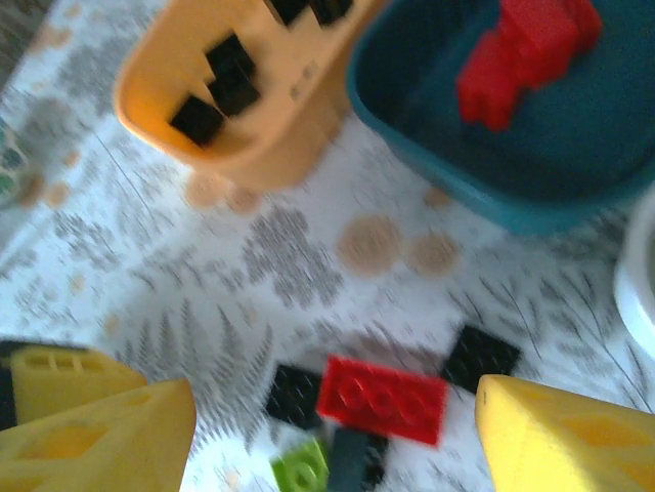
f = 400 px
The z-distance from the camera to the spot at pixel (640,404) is 18.6 cm.
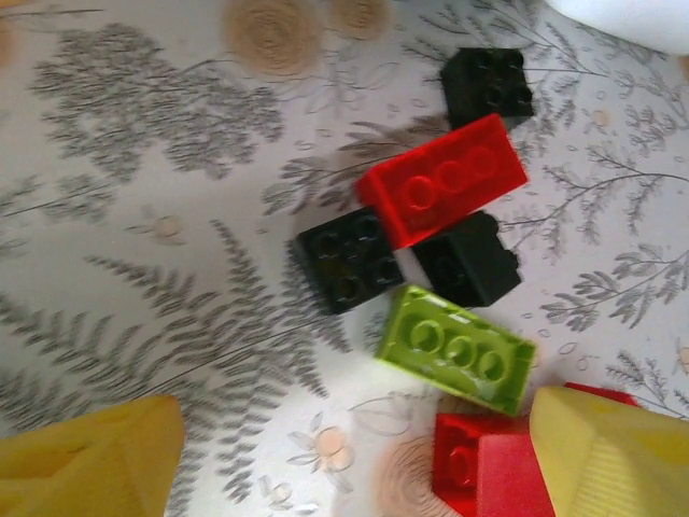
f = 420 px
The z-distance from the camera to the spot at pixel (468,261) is 15.0 cm.
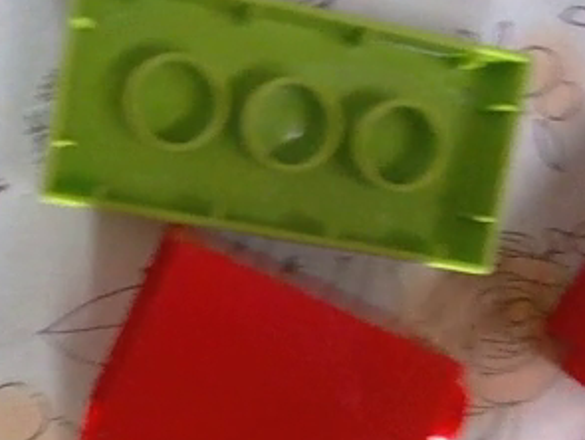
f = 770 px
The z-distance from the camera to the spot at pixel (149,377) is 9.6 cm.
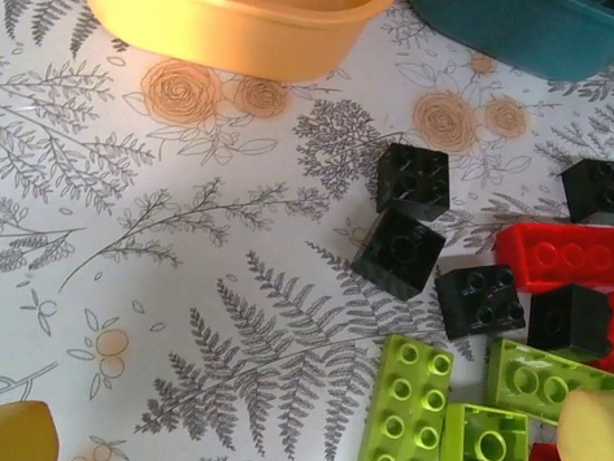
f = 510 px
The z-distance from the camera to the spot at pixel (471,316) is 23.1 cm.
